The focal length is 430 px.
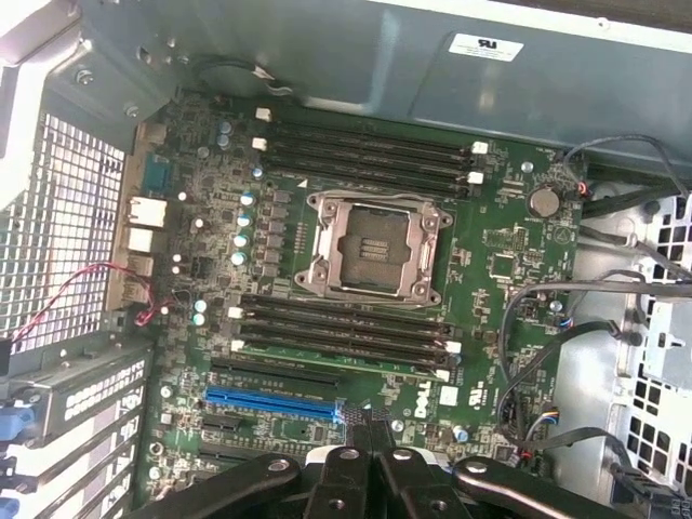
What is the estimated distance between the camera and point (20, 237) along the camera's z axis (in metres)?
0.188

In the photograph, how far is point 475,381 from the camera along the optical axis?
0.306 metres

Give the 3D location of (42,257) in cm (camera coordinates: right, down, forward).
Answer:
(-14.6, -0.3, 20.4)

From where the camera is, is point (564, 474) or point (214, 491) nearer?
point (214, 491)

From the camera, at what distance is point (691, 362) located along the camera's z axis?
0.741 feet

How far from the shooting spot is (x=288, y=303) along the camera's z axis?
0.301 metres

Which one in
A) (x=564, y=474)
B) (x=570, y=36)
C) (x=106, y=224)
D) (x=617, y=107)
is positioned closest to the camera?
(x=570, y=36)

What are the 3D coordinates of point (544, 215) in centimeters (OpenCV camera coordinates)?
(14.2, -3.5, 30.1)

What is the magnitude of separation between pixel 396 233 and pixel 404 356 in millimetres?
87

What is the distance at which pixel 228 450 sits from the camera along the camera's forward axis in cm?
30.0

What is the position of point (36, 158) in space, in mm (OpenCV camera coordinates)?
(-140, -48, 190)

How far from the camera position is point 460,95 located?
25.0 cm

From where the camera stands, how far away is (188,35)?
22.5 centimetres

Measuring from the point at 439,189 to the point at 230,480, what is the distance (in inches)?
9.93

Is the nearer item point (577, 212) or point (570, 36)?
point (570, 36)

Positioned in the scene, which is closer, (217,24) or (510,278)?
(217,24)

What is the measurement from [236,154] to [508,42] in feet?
0.628

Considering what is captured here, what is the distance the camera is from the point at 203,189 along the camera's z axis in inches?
11.97

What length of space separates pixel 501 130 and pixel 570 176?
58 mm

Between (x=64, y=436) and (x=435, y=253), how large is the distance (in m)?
0.245

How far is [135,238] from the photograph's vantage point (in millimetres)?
275

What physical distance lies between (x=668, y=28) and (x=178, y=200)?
282 mm

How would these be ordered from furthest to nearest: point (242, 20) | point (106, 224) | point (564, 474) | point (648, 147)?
point (564, 474)
point (648, 147)
point (106, 224)
point (242, 20)
